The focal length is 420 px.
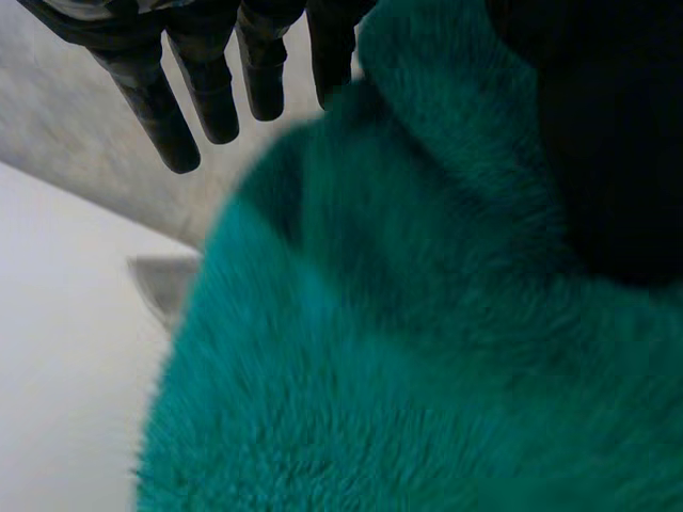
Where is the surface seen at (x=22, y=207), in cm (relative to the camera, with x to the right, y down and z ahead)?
(-32.5, -5.3, 42.2)

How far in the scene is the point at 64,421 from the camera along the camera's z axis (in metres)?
0.369

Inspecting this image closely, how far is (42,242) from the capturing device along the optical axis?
0.416m

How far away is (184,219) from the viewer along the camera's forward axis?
0.508m

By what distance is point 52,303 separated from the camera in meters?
0.397

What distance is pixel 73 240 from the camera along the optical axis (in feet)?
1.421

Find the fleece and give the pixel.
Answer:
(406, 321)

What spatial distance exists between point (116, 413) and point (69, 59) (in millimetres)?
362

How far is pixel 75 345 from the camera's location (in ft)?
1.292

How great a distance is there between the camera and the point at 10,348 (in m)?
0.366

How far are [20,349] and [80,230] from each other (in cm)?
13.2

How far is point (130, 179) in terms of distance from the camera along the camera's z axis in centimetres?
47.8

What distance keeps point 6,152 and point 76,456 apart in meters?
0.318

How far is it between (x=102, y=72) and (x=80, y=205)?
0.145m

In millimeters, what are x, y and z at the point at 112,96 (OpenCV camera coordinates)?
(-248, -176, 449)

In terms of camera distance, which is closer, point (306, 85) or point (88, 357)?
point (88, 357)

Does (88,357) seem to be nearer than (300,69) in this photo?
Yes
